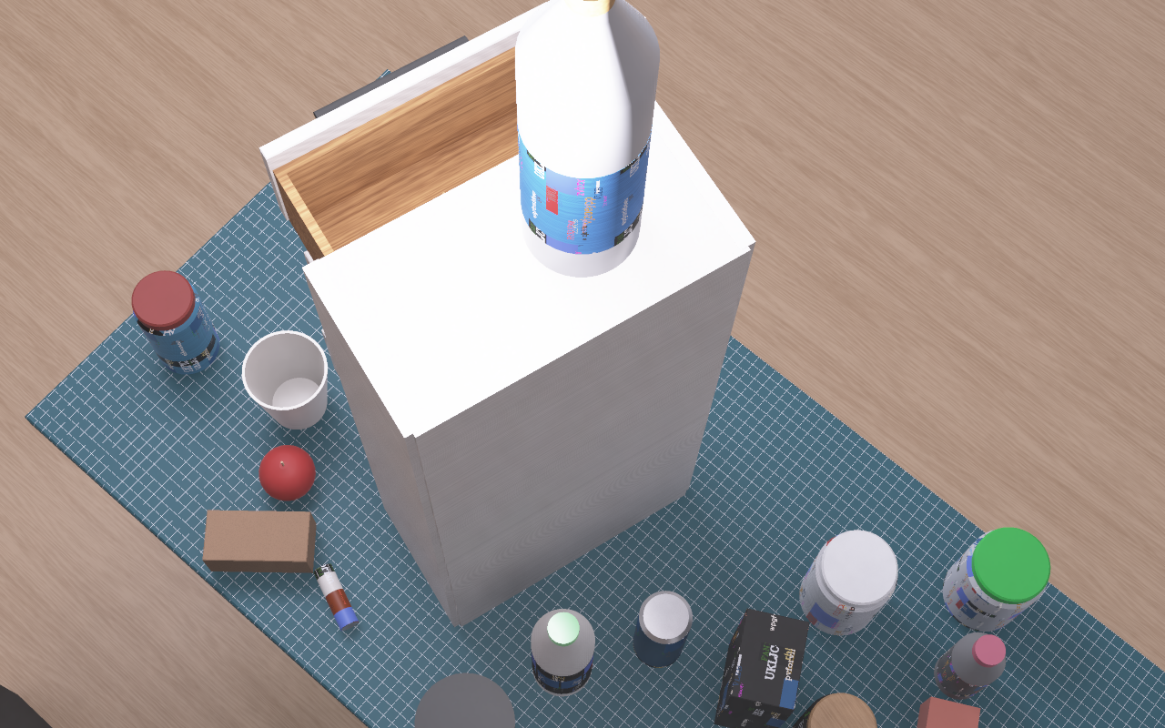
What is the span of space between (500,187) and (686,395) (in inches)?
12.52

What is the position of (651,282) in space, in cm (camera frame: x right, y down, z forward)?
(5.0, -5.9, 119.0)

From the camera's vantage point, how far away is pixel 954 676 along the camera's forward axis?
1652mm

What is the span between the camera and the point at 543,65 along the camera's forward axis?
3.160ft

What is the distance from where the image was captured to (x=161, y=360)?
5.935ft

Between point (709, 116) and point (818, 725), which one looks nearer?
point (818, 725)

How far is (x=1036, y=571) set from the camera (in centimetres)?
162.6

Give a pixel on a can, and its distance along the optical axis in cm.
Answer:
[662,629], 159.8 cm

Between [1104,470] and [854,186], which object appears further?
[854,186]

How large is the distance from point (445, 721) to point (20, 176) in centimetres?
139.3

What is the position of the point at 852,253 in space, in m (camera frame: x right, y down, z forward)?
(0.432, -0.177, 2.618)

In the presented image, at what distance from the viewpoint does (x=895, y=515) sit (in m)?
1.784

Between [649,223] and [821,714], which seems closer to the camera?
[649,223]

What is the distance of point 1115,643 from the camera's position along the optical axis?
1737mm

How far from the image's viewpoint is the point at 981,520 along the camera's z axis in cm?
246.1

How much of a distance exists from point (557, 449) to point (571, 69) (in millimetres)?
479

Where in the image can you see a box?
(259, 541)

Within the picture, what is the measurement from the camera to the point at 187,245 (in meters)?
2.602

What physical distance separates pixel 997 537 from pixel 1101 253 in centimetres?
112.8
